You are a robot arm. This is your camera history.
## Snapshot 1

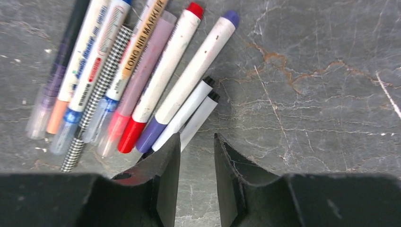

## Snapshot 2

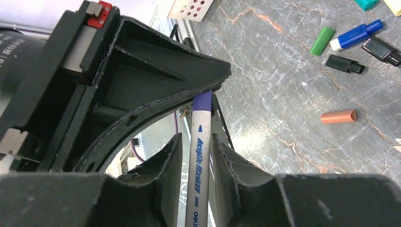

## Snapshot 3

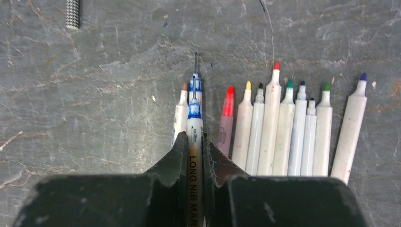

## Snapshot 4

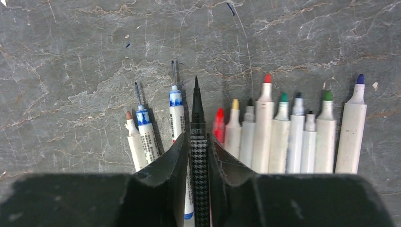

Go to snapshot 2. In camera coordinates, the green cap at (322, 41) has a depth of 22.6 centimeters.
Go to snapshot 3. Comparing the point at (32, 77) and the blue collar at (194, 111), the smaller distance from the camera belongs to the blue collar at (194, 111).
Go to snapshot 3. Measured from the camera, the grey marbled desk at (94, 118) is 19.5 centimeters away.
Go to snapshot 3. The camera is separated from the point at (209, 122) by 18.5 centimeters.
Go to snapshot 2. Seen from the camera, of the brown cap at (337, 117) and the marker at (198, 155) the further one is the brown cap.
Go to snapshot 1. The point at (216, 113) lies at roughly 16.1 centimeters from the camera.
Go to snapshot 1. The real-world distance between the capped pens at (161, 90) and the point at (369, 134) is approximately 16.7 centimeters.
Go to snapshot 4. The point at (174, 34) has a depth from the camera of 16.0 centimeters.
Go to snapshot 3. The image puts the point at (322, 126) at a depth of 17.0 centimeters.
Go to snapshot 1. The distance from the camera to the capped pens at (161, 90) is 15.1 centimeters.
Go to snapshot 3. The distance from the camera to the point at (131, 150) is 19.3 centimeters.
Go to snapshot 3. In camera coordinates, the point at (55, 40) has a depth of 19.5 centimeters.
